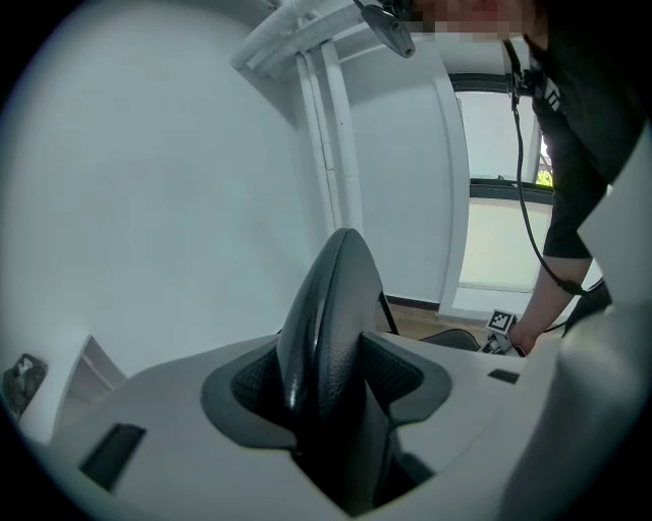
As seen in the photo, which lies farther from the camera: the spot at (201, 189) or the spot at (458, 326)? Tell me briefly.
I'd go with the spot at (458, 326).

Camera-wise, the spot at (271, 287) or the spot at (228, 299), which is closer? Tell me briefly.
The spot at (228, 299) sits closer.

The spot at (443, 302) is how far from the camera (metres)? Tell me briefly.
About 0.996 m.

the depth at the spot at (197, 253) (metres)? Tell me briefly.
Maybe 0.628 m.

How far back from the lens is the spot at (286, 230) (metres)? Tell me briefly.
It's 1.113 m away.

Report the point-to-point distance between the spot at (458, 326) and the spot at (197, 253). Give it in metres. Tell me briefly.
That's roughly 1.735 m.

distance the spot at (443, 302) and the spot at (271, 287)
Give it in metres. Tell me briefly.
About 1.298 m, straight-line.

